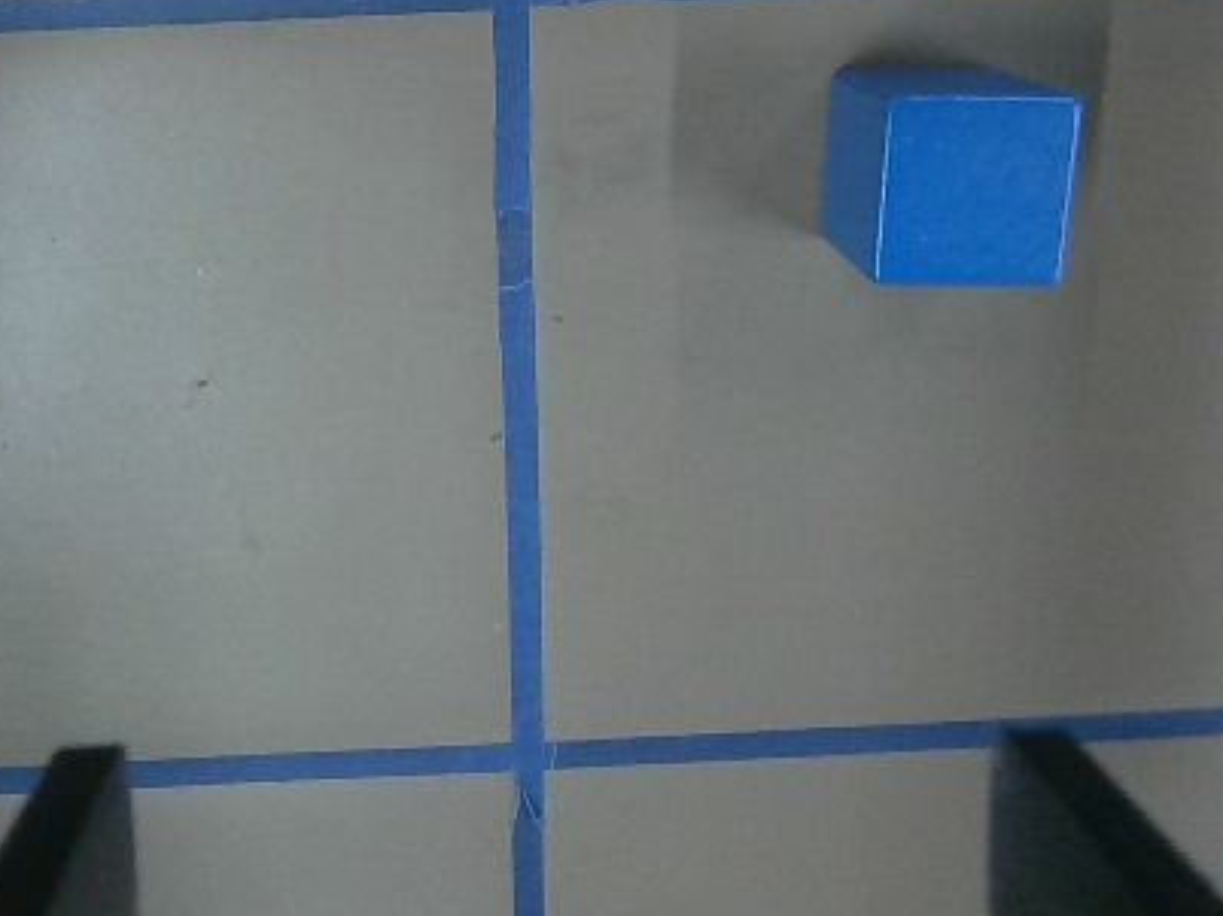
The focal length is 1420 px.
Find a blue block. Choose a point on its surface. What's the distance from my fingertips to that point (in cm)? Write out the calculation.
Where the fingertips would meet: pixel (551, 768), depth ≈ 16.0 cm
Blue block: pixel (950, 159), depth ≈ 35.0 cm
Forward = object depth − fingertip depth = 35.0 − 16.0 = 19.0 cm
Right of the fingertips ≈ 11.3 cm
Down from the fingertips ≈ -8.2 cm
Distance = √(forward² + right² + down²) = √(19.0² + 11.3² + (-8.2)²) = 23.6 cm
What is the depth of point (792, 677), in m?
0.44
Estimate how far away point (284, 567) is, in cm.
43.0
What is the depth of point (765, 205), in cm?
40.4
